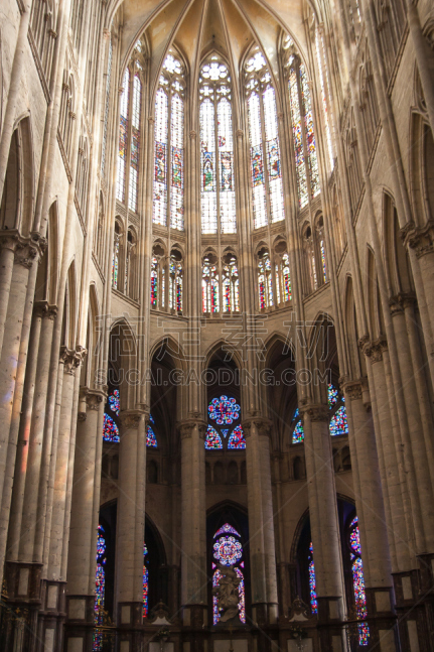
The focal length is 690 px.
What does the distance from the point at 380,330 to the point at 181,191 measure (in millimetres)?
15139

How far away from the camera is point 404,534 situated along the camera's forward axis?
62.1 feet

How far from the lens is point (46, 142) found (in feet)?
57.4

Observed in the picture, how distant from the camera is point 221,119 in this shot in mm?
35580

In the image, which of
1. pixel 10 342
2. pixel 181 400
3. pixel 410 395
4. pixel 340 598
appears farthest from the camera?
pixel 181 400

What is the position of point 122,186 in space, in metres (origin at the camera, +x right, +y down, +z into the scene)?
(-4.19, -6.14, 30.60)

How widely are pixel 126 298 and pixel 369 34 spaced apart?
13846 mm

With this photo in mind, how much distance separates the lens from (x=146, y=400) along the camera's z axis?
27.3 metres

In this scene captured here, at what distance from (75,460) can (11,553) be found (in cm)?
751

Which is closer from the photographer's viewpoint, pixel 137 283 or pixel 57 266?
pixel 57 266

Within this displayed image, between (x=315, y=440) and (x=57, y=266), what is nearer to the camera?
(x=57, y=266)

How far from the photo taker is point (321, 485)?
26.0 meters

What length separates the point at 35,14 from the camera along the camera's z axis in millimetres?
17681

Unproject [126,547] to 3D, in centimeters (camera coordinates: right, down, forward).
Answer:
(-330, 807, 2472)

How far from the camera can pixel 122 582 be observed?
79.4ft

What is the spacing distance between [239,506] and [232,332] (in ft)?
30.2

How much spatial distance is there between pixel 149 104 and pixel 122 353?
42.1ft

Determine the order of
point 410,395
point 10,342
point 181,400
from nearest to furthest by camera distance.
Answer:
1. point 10,342
2. point 410,395
3. point 181,400

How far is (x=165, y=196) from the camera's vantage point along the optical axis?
32.9m

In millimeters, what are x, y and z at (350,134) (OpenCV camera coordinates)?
(4688, -6689, 24350)

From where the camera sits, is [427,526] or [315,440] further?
[315,440]

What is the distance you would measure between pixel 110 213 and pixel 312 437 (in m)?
12.1

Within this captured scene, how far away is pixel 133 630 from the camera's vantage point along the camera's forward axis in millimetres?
23582
